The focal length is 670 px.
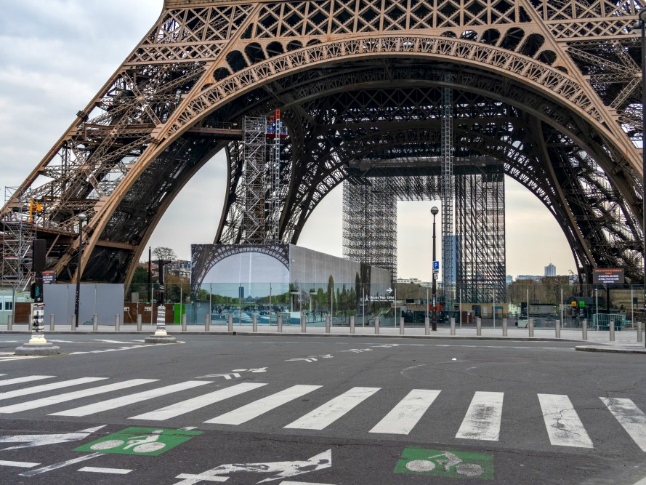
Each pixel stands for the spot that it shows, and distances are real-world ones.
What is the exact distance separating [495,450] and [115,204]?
3181 centimetres

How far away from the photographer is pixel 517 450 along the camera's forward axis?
6.85 metres

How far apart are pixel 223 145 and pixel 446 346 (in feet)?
96.7

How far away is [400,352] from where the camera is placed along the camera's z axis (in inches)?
718

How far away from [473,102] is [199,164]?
20.0 meters

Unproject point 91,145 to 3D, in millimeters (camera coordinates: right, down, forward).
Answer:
(-13115, -5469, 37885)

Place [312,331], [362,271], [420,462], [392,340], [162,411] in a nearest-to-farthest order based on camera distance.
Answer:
[420,462] < [162,411] < [392,340] < [312,331] < [362,271]

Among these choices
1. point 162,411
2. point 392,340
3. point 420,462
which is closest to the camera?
point 420,462

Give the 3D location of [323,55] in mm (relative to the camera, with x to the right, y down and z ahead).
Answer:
(41, -9990, 35598)

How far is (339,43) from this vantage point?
35.6 meters

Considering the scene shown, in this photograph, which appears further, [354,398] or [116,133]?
[116,133]

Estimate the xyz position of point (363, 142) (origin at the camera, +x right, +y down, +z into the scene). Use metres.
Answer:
(3.50, -8.61, 57.11)

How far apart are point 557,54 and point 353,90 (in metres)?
15.2

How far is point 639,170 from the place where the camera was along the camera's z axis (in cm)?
2986

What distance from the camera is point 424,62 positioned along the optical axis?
3950cm

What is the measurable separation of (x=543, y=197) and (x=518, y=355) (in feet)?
146

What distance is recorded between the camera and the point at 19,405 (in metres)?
9.31

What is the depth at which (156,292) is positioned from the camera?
3688cm

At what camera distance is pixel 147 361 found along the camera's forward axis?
15.1 metres

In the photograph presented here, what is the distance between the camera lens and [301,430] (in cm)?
771

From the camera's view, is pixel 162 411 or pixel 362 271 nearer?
pixel 162 411

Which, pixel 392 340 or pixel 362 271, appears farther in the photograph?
pixel 362 271

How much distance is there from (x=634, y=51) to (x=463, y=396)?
30231mm
